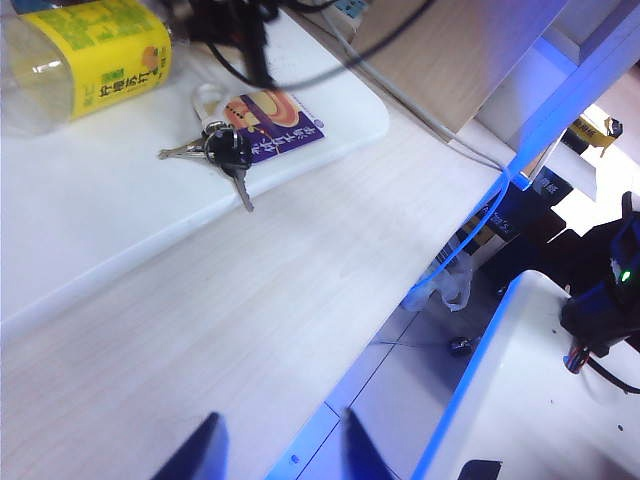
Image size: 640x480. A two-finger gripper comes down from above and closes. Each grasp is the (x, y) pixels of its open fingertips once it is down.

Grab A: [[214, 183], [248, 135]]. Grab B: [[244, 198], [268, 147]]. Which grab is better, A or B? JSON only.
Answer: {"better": "A", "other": "slips"}

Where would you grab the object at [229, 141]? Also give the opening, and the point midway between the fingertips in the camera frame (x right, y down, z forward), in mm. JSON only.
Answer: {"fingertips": [[181, 127], [267, 178]], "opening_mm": 74, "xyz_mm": [-79, -67, 348]}

